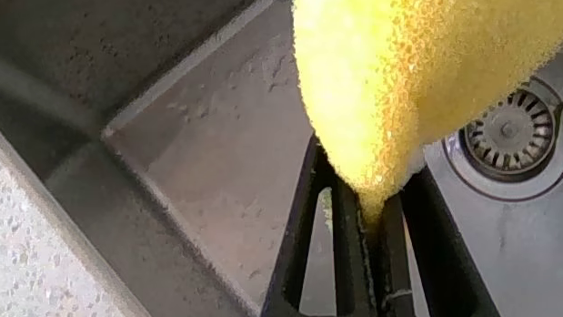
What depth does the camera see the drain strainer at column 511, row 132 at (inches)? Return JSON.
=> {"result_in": 20.6}
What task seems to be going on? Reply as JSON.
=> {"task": "holding a sponge over a sink, perhaps to clean it"}
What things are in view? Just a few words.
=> yellow sponge, black gripper, metal sink, drain, speckled countertop
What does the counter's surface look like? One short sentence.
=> It is pale with small speckles.
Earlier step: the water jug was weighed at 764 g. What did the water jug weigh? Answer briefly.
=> 764 g
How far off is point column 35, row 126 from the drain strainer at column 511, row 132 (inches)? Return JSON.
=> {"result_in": 15.5}
